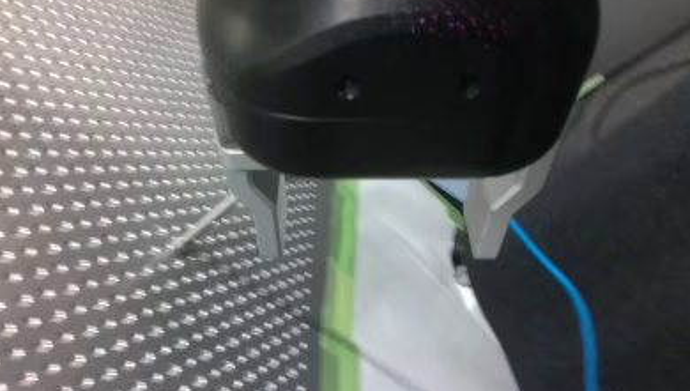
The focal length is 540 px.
The spot at (598, 84) — depth?
1228 millimetres
Who's farther from the camera here, the perforated desk located at (91, 121) or the spot at (414, 360)?
the spot at (414, 360)
Estimate the distance between the camera and the spot at (393, 213).
762 millimetres
Report the depth value at the spot at (45, 386).
277 millimetres
Need depth of the spot at (283, 342) from the camera.
432 millimetres
